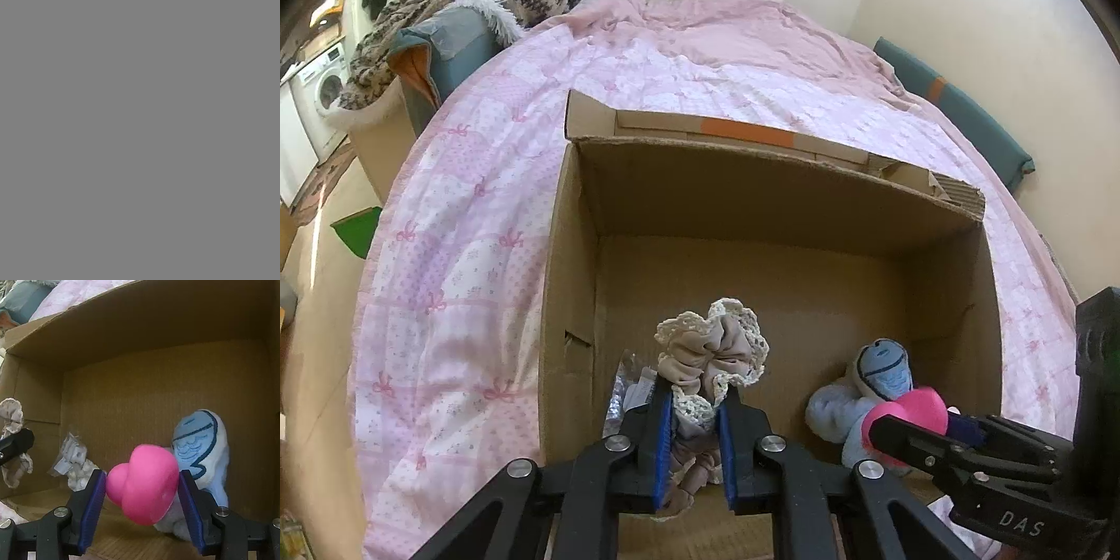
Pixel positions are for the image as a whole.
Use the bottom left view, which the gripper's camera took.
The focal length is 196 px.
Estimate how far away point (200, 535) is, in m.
0.066
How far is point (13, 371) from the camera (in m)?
0.199
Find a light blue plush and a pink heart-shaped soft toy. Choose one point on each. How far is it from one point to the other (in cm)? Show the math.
Light blue plush: at (200, 440), depth ≈ 12.9 cm
Pink heart-shaped soft toy: at (144, 485), depth ≈ 9.3 cm
Offset in the image plane ≈ 4.3 cm
Depth offset = 12.9 − 9.3 = 3.6 cm
Distance = √(offset in the image plane² + depth offset²) = √(4.3² + 3.6²) = 5.6 cm
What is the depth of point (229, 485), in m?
0.163
